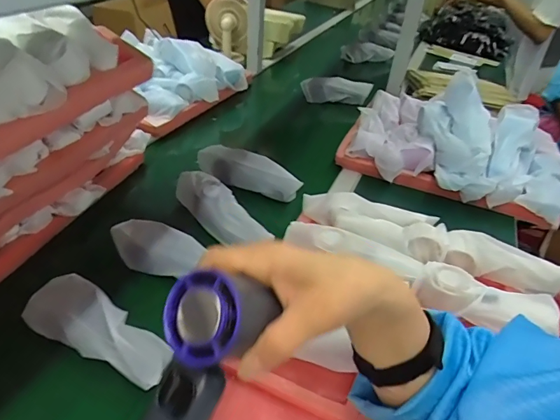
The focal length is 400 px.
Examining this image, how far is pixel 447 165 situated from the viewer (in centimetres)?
75.5

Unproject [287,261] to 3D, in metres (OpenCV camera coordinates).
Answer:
(0.005, 0.033, 0.255)

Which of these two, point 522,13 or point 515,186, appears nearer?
point 515,186

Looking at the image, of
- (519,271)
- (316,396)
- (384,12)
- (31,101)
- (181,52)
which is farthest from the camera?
(384,12)

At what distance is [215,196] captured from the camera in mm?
646

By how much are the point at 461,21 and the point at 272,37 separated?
1.156m

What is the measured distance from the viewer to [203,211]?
25.24 inches

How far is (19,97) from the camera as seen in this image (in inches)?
17.86

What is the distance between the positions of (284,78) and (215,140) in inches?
21.58

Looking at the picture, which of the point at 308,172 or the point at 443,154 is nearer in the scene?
the point at 443,154

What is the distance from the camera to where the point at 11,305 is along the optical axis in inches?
25.11

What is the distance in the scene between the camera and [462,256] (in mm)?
566

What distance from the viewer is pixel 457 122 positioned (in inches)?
29.20

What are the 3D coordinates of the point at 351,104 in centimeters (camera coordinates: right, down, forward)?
(19.9, -29.3, 111.9)

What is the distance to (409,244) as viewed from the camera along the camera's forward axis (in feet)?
1.853

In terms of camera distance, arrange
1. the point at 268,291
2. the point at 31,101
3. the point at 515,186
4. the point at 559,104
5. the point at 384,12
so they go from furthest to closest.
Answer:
1. the point at 384,12
2. the point at 559,104
3. the point at 515,186
4. the point at 31,101
5. the point at 268,291

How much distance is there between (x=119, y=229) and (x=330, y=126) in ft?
2.695

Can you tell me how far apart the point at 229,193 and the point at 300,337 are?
1.483ft

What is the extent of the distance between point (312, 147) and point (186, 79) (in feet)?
1.771

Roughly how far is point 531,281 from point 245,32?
1.021 meters

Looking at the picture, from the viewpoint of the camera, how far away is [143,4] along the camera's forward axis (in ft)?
5.481

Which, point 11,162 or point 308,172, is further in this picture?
point 308,172

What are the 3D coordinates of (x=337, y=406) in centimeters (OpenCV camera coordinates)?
(5.9, 20.1, 41.1)
